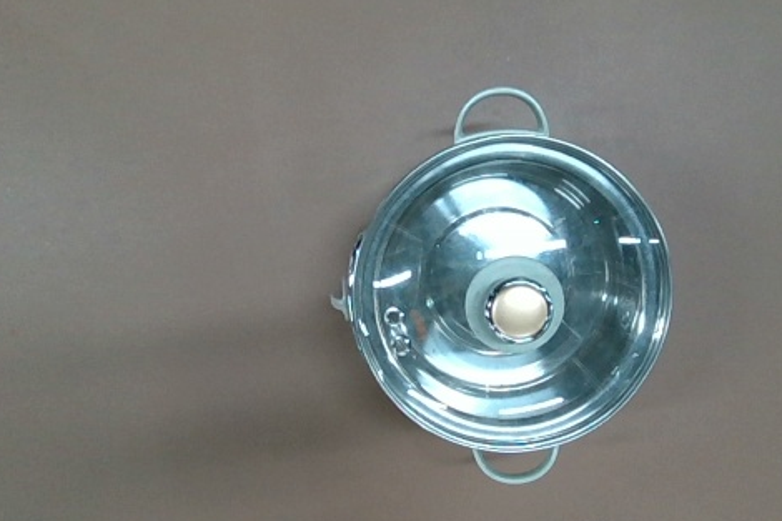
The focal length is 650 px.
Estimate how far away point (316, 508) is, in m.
0.655
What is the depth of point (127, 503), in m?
0.655
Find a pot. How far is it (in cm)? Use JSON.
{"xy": [513, 308], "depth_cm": 43.8}
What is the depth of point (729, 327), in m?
0.622
